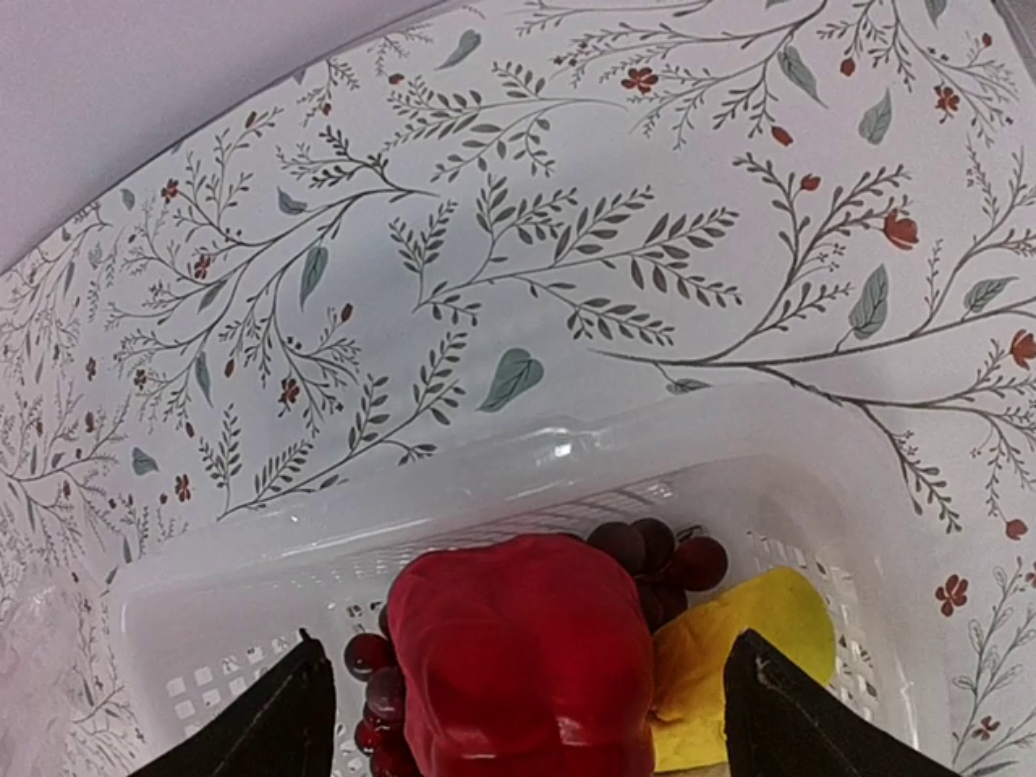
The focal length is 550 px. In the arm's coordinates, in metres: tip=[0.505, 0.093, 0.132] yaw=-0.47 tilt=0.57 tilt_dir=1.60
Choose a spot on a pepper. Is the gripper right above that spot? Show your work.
Pepper: at (523, 638)
Spot straight below the gripper: (531, 663)
Error right in the picture ≈ -0.003 m
Error up in the picture ≈ 0.003 m
Picture right, in the arm's axes = (cos(yaw), sin(yaw)) = (cos(-0.47), sin(-0.47)) = (0.892, -0.453)
Picture up, in the arm's axes = (-sin(yaw), cos(yaw)) = (0.453, 0.892)
Move = error right · picture right + error up · picture up = -0.003 · (0.892, -0.453) + 0.003 · (0.453, 0.892) = (-0.001, 0.004) m
Goal = tip + move = (0.505, 0.093) + (-0.001, 0.004) = (0.504, 0.097) m
Distance to move = √((-0.001)² + 0.004²) = 0.004 m
Lined up (within 0.02 m)? 0.004 < 0.02, so yes
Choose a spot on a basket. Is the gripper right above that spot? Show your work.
Basket: at (789, 478)
Spot straight below the gripper: (531, 663)
Error right in the picture ≈ 0.067 m
Error up in the picture ≈ 0.020 m
Picture right, in the arm's axes = (cos(yaw), sin(yaw)) = (cos(-0.47), sin(-0.47)) = (0.892, -0.453)
Picture up, in the arm's axes = (-sin(yaw), cos(yaw)) = (0.453, 0.892)
Move = error right · picture right + error up · picture up = 0.067 · (0.892, -0.453) + 0.020 · (0.453, 0.892) = (0.069, -0.013) m
Goal = tip + move = (0.505, 0.093) + (0.069, -0.013) = (0.574, 0.080) m
Distance to move = √(0.069² + (-0.013)²) = 0.070 m
Lined up (within 0.02 m)? 0.070 ≥ 0.02, so no
